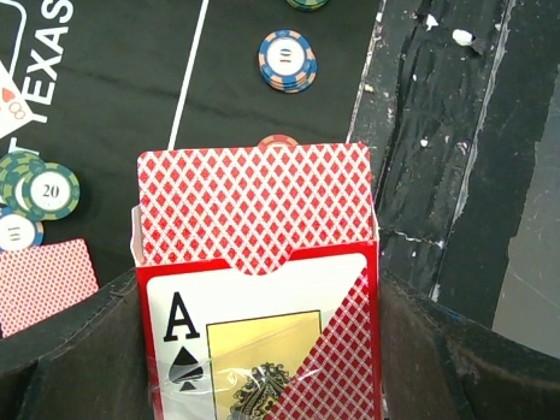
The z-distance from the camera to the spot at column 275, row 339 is 12.5 cm.
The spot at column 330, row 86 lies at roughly 37.2 cm from the camera.
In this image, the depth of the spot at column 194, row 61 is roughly 36.0 cm.
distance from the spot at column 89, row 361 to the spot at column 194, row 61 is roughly 30.5 cm
